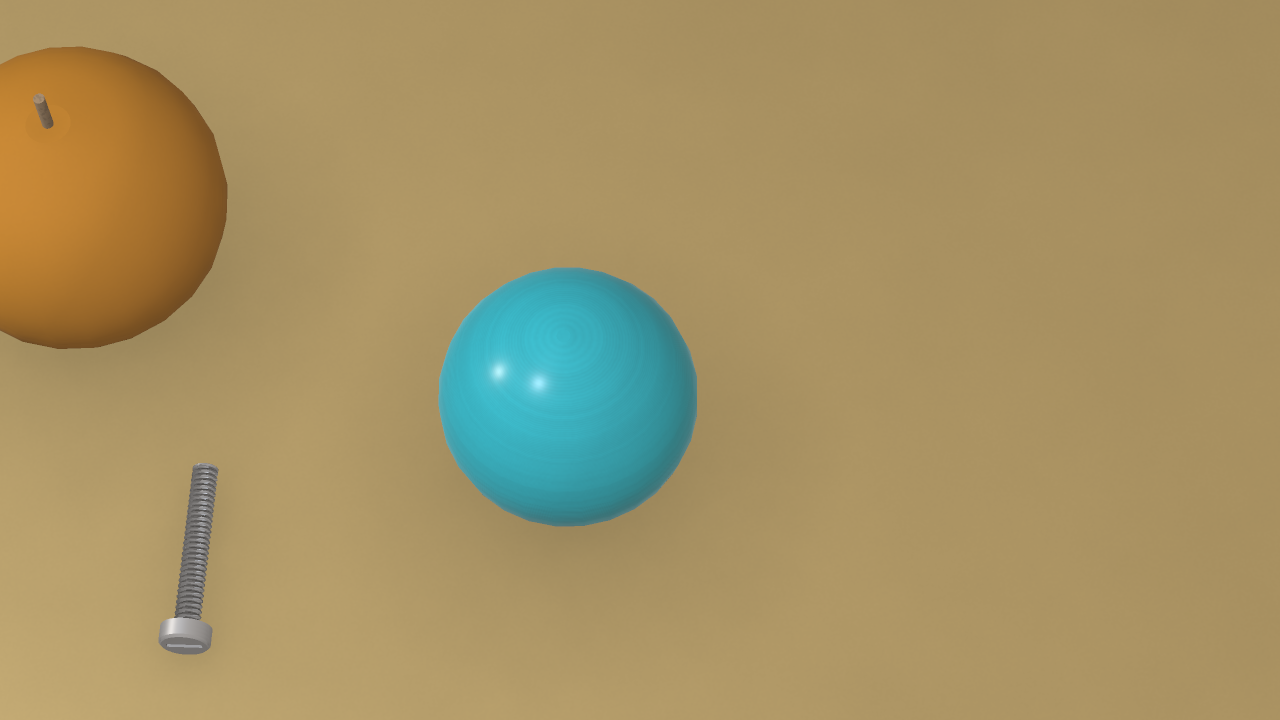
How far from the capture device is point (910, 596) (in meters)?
0.656

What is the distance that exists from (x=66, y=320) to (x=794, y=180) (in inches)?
6.91

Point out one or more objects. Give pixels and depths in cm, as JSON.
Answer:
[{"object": "bolt", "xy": [193, 569], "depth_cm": 65.2}]

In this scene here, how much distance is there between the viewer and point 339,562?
66.1 centimetres

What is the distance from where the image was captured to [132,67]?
2.163 feet

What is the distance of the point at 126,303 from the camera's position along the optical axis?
65.0cm

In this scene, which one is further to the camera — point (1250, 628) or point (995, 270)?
point (995, 270)

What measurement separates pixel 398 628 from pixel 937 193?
166 millimetres

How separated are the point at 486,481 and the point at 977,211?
145mm

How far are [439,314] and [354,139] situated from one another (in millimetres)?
53

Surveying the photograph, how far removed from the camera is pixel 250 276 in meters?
0.696

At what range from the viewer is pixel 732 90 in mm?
718

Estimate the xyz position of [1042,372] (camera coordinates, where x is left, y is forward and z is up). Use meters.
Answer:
(-0.093, 0.681, -0.003)

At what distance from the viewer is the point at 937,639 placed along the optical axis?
651 millimetres

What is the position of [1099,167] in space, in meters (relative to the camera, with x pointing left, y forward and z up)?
(-0.110, 0.706, 0.046)

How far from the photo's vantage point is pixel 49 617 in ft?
2.153

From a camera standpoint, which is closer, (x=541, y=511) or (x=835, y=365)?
(x=541, y=511)
